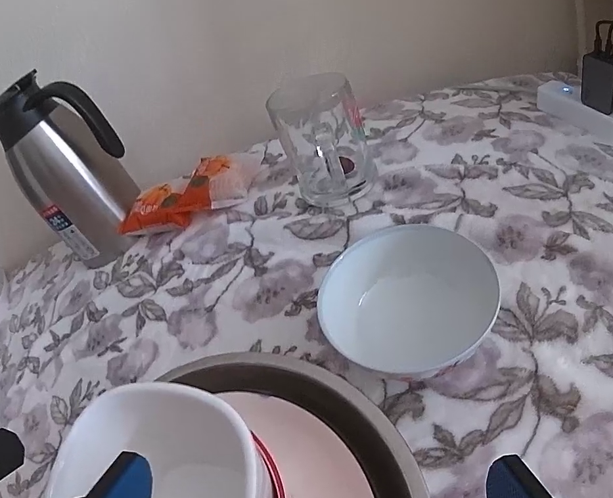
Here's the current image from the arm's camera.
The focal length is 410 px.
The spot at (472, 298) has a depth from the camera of 0.24 metres.
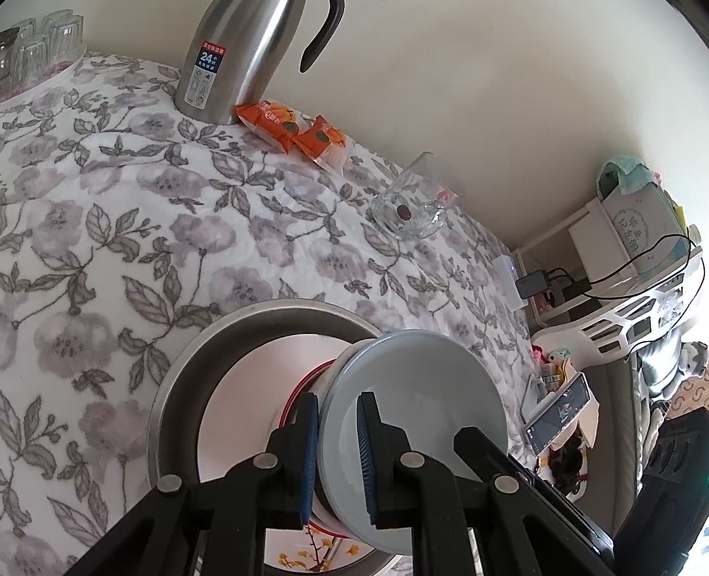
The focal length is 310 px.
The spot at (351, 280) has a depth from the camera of 0.36 metres.
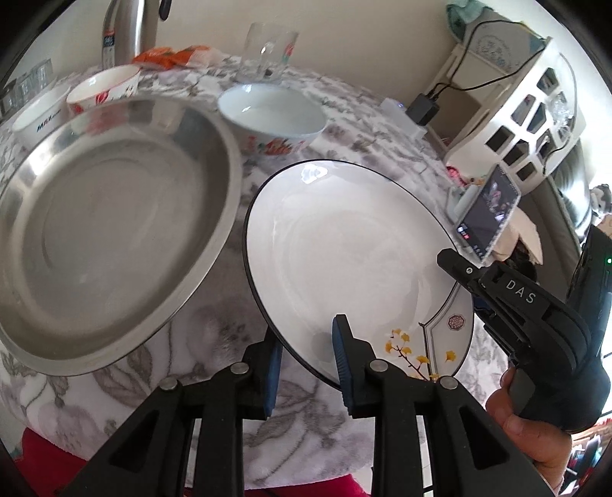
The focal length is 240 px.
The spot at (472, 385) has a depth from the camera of 0.20 metres.
